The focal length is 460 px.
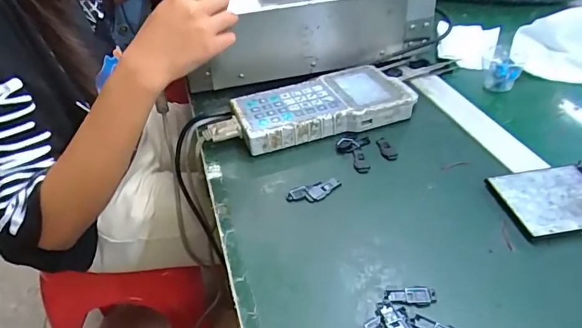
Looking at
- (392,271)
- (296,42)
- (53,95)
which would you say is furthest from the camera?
(296,42)

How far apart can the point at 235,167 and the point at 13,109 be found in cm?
24.8

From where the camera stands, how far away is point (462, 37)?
72.7cm

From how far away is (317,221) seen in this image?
17.26 inches

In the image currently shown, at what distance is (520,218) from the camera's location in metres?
0.405

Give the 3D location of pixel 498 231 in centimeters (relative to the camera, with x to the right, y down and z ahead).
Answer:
(18.2, 5.9, 40.1)

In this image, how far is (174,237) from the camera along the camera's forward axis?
0.677m

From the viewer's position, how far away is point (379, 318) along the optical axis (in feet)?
1.110

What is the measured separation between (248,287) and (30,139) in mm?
317

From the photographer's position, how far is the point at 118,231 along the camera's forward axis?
670 mm

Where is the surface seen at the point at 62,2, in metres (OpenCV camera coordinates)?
(-0.286, -0.202, 0.571)

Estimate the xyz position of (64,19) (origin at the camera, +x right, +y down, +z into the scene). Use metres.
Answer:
(-0.287, -0.182, 0.577)

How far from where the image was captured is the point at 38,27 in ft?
1.779

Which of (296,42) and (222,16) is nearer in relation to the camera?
(222,16)

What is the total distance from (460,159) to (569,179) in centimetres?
10.1

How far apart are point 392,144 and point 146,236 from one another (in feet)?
1.279

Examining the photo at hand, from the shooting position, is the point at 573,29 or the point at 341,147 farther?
the point at 573,29

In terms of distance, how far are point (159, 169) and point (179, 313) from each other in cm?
27.5

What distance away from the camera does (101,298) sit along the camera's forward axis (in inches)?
32.05

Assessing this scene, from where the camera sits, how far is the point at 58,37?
1.844 ft

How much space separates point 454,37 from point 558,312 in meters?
0.494

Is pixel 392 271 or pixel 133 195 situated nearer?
pixel 392 271

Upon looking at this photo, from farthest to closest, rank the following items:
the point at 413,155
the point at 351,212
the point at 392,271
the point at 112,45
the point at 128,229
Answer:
the point at 112,45 → the point at 128,229 → the point at 413,155 → the point at 351,212 → the point at 392,271
